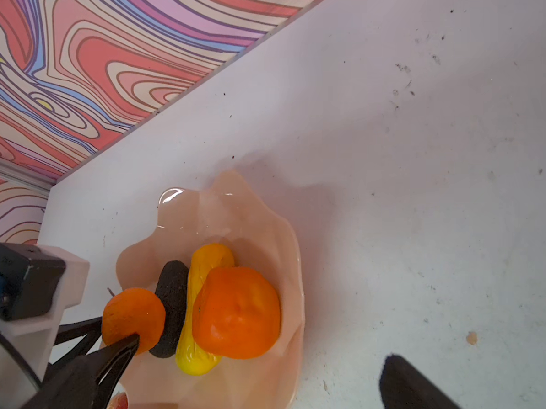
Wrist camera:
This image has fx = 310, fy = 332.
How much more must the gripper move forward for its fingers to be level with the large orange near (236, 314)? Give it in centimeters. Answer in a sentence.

In the gripper's forward direction, the gap from the tips to the large orange near (236, 314) measures 11.4 centimetres.

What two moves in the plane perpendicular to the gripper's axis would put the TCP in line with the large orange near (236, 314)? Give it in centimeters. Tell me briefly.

Go 0.5 centimetres to the right and 9.6 centimetres down.

